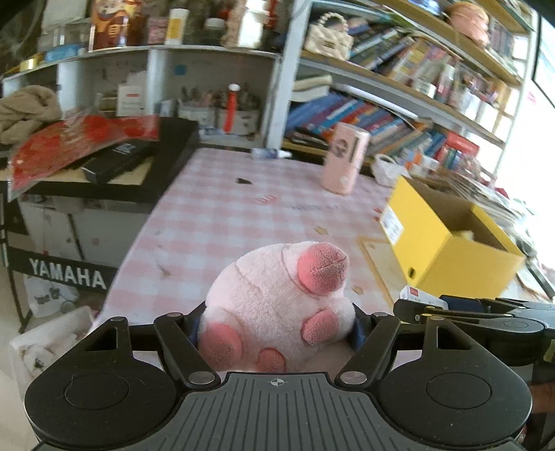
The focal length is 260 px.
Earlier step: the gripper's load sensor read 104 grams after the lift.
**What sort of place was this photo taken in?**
It was taken in a cluttered room with shelves full of books and household items.

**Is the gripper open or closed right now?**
The gripper looks closed around a soft pink and white object.

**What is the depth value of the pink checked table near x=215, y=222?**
Close to 41.2 centimeters.

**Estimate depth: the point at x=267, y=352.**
Its depth is about 9.8 centimeters.

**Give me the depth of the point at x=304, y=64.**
67.8 centimeters.

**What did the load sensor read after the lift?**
The load sensor read 104 grams.

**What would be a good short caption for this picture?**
Gripper holding a soft toy in a cluttered room

